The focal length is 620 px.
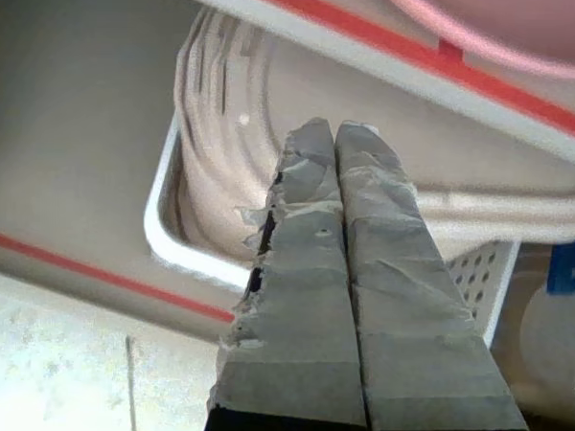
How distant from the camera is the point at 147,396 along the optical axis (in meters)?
0.62

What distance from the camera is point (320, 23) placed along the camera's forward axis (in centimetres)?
19.7

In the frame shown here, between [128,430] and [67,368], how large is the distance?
0.09m

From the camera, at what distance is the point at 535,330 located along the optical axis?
0.50 m

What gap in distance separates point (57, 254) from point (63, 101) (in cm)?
14.0

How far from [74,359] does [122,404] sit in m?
0.06

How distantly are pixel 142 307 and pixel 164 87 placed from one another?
0.690 feet

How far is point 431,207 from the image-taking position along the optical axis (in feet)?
1.02

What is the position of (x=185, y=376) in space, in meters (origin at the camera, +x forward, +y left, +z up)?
(0.639, 0.103, -0.164)

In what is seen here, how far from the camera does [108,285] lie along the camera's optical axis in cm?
55.0

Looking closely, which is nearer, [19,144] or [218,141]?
[218,141]

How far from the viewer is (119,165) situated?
1.861 feet

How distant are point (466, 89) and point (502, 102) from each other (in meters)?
0.01

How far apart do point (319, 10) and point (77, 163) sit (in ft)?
1.35

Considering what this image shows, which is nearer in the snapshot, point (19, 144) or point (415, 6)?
point (415, 6)

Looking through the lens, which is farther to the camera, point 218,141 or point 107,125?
point 107,125

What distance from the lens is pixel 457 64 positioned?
0.21 m

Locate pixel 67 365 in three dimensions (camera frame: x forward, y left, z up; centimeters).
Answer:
(60.5, 21.2, -14.5)

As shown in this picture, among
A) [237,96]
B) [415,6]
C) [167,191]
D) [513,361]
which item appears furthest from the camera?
[513,361]

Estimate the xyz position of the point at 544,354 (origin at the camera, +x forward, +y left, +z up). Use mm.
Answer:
(491, -201, -109)

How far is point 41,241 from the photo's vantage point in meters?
0.54

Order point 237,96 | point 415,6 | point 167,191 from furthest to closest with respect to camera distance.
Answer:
point 167,191, point 237,96, point 415,6

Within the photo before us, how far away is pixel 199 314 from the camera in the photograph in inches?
22.38
